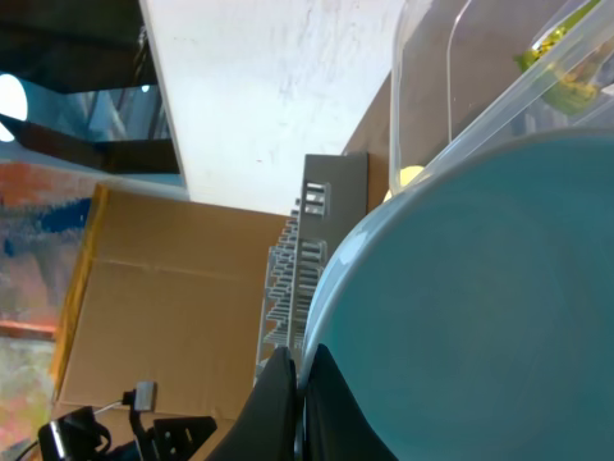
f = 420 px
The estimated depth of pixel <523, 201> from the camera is 12 centimetres.
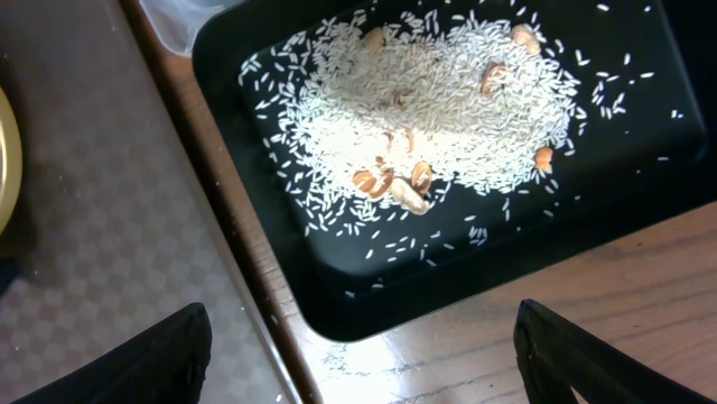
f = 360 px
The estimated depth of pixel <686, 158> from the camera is 22 centimetres.
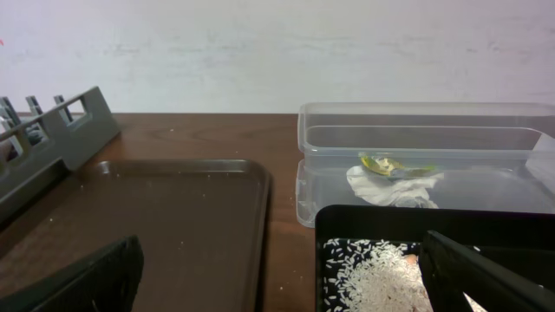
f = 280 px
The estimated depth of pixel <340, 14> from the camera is 50 centimetres.
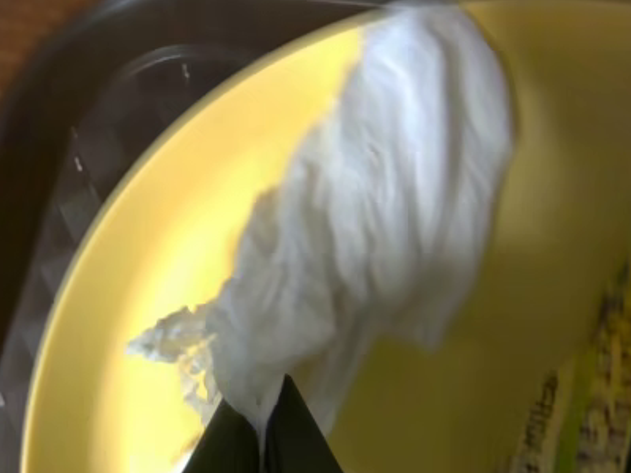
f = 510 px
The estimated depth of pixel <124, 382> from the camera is 11 centimetres.
